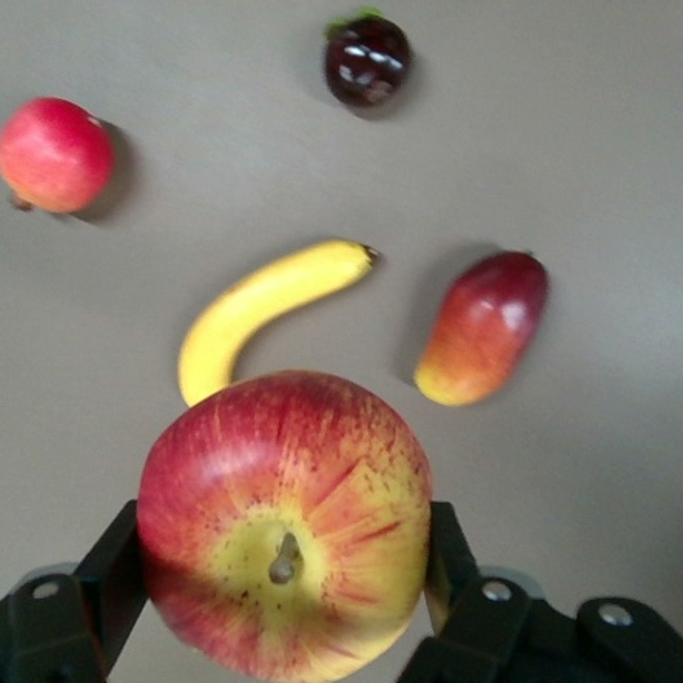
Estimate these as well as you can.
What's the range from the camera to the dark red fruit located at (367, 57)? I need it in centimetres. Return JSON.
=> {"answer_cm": 39.1}
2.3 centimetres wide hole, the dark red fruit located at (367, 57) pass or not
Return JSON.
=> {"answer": false}
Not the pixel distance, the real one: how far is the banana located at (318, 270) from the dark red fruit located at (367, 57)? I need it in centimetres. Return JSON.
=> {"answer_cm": 14.5}
